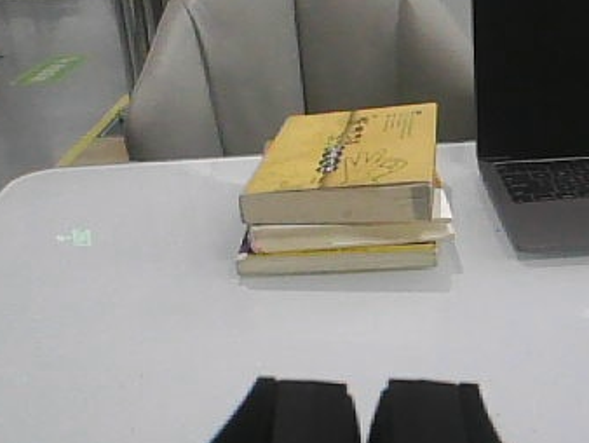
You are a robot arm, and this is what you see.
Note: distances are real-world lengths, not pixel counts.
How much is the distance from point x=426, y=27 to point x=225, y=61? No need to be exact.
roughly 27 cm
Find the depth of point x=426, y=27. No need to be exact.
113 cm from the camera.
From where this photo was taken, how far away is point x=455, y=68? No need to be exact.
Close to 109 cm.
